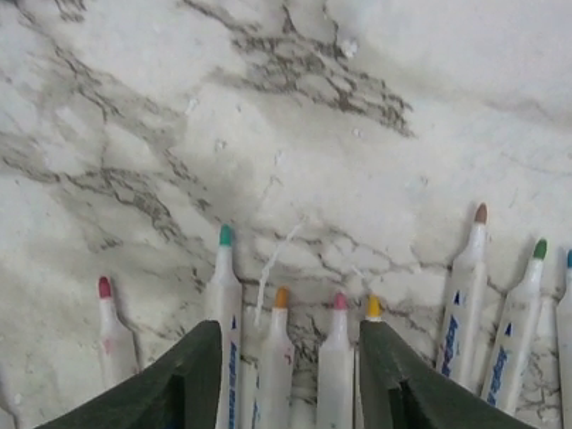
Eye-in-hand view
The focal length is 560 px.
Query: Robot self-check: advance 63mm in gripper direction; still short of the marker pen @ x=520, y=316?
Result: no
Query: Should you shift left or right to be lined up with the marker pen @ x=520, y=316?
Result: The marker pen @ x=520, y=316? right.
